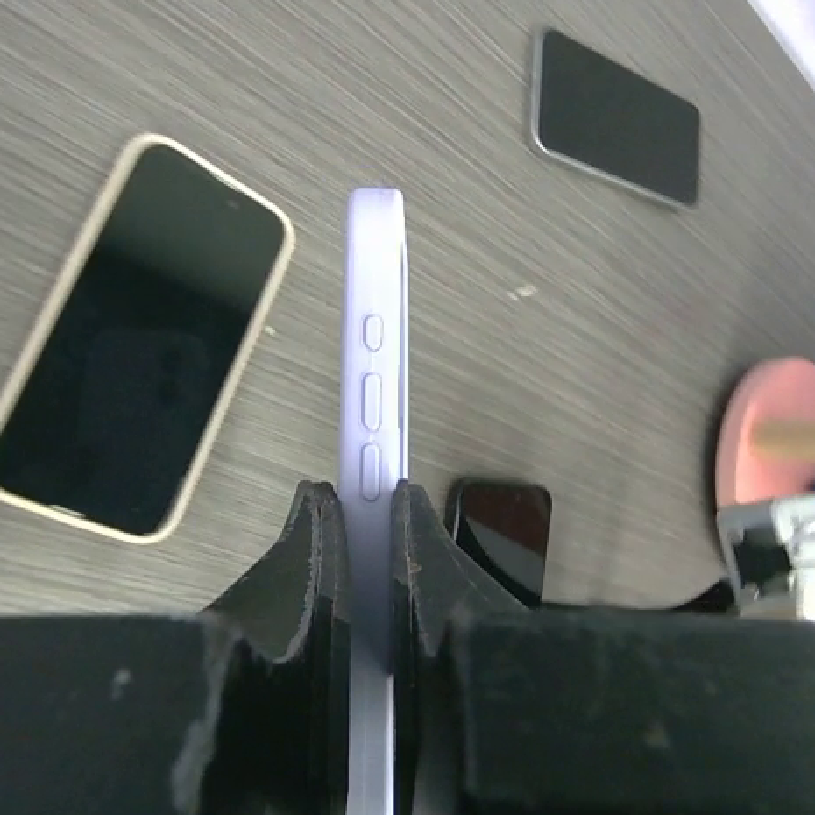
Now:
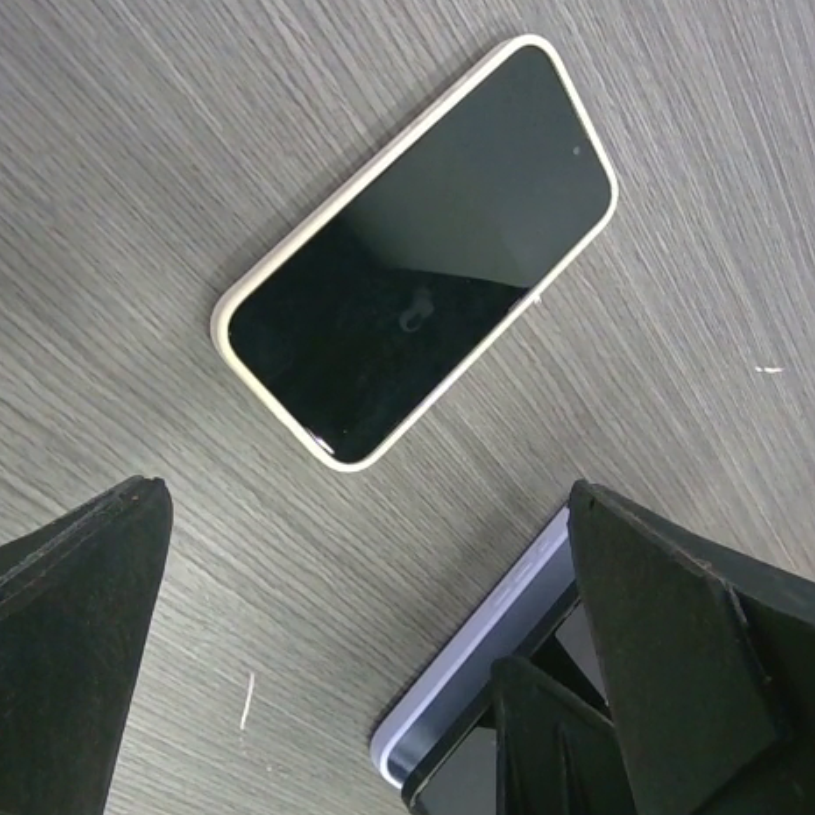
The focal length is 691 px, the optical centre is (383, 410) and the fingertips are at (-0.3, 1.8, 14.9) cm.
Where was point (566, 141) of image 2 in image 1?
[219, 199]
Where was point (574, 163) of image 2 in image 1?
[236, 213]
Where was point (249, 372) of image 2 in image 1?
[26, 500]
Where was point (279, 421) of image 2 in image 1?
[77, 527]
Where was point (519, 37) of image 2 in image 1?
[135, 143]
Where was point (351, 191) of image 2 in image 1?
[43, 321]
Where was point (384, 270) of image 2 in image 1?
[107, 368]
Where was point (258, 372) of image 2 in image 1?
[34, 497]
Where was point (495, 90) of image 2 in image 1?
[133, 191]
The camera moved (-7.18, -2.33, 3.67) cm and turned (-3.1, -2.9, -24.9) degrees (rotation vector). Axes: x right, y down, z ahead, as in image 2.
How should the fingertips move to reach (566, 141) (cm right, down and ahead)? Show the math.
In image 1: (219, 199)
Lens distortion: small
Without the rotation = (219, 199) rotated by (3.1, 2.9, 24.9) degrees = (365, 117)
Parallax in x = 365 - 566 = -201 px
Pixels from centre = 365 - 383 = -18 px
Depth = (focal length * move right - pixels from centre * move ahead) / parallax = (691 * (-7.18) - (-18) * 3.67) / (-201) = (-4961.38 - (-66.06)) / (-201) = -4895.32 / (-201) = 24.4 cm
Right of the camera ≈ 6.5 cm
Down from the camera ≈ -9.6 cm
Offset = (right, down, depth) - fingertips = (6.5, -9.6, 24.4) - (-0.3, 1.8, 14.9) = (6.8, -11.4, 9.5) cm
Between the fingers? no
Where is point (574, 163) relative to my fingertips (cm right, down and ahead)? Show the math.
In image 1: (236, 213)
Lens distortion: small
Without the rotation = (236, 213) rotated by (3.1, 2.9, 24.9) degrees = (374, 137)
Parallax in x = 374 - 574 = -200 px
Pixels from centre = 374 - 383 = -9 px
Depth = (focal length * move right - pixels from centre * move ahead) / parallax = (691 * (-7.18) - (-9) * 3.67) / (-200) = (-4961.38 - (-33.03)) / (-200) = -4928.35 / (-200) = 24.6 cm
Right of the camera = (x - centre x) * depth / focal length = (574 - 383) * 24.6 / 691 = 6.8 cm
Down from the camera = (y - centre y) * depth / focal length = (163 - 410) * 24.6 / 691 = -8.8 cm
Offset = (right, down, depth) - fingertips = (6.8, -8.8, 24.6) - (-0.3, 1.8, 14.9) = (7.1, -10.6, 9.7) cm
Between the fingers? no
